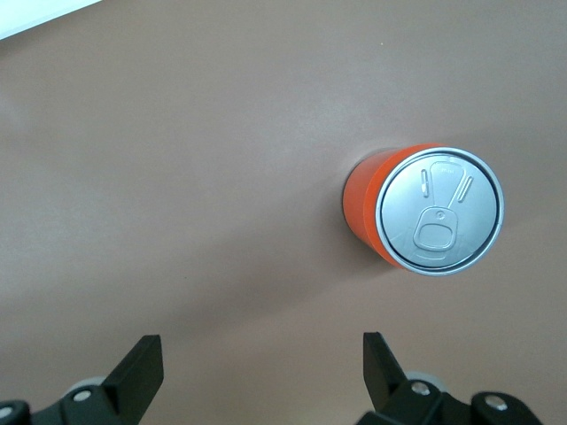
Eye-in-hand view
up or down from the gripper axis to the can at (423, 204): up
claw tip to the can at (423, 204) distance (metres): 0.33
